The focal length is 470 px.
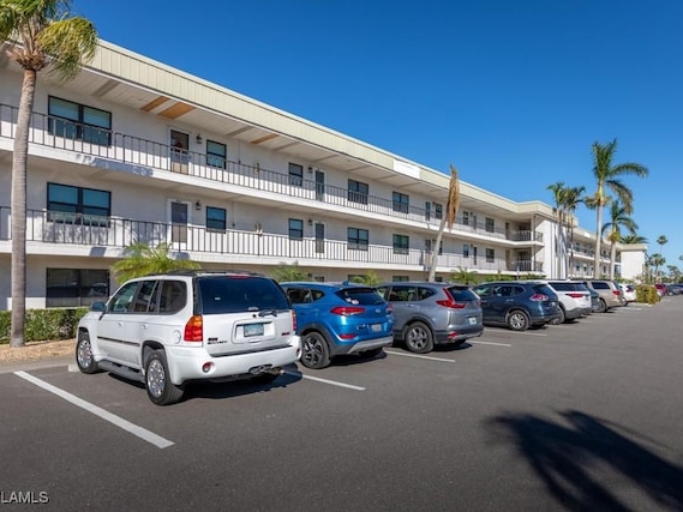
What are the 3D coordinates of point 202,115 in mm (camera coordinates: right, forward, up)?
(-5005, 17041, 5058)

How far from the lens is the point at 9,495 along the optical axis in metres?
3.87

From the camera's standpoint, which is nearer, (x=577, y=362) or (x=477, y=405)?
(x=477, y=405)

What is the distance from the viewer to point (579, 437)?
17.2 feet

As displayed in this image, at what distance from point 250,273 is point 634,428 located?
5.42m

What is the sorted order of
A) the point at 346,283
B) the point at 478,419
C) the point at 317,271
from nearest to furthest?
the point at 478,419 < the point at 346,283 < the point at 317,271

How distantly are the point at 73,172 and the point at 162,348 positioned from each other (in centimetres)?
1086

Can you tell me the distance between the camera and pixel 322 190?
932 inches

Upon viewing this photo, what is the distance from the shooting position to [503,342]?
515 inches

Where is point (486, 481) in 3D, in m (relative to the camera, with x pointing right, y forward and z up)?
(1.27, 4.10, -1.98)

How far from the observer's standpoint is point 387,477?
13.7 feet

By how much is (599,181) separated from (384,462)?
42.4 m

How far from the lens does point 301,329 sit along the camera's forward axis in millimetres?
9312

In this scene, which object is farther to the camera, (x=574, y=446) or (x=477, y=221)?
(x=477, y=221)

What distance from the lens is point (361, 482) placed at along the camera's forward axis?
407 cm

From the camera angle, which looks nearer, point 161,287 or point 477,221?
point 161,287

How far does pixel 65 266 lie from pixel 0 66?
5.95 m

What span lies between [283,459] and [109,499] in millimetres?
1515

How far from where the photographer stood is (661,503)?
12.2 ft

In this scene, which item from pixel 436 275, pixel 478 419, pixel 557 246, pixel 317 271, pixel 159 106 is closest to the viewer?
pixel 478 419

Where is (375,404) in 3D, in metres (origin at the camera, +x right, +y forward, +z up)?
(0.47, 6.56, -2.07)

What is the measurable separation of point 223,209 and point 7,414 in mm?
13679

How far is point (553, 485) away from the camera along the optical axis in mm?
4040
